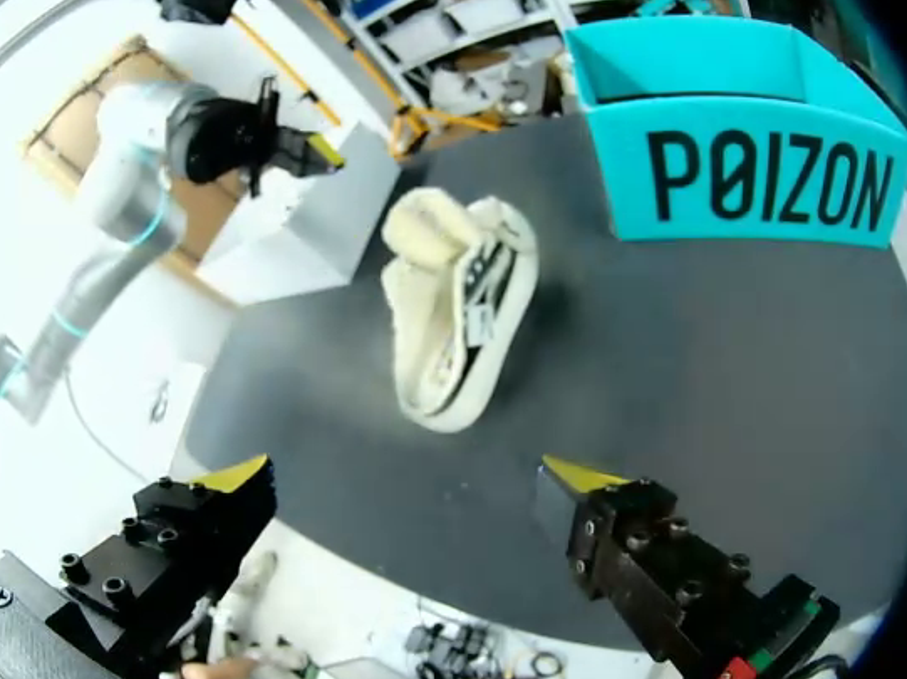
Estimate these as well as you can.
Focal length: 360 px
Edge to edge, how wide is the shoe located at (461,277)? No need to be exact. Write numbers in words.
One hundred twenty millimetres
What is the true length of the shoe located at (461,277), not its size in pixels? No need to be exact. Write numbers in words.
One hundred eighty-five millimetres
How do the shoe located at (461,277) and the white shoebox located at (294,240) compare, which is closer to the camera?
The shoe
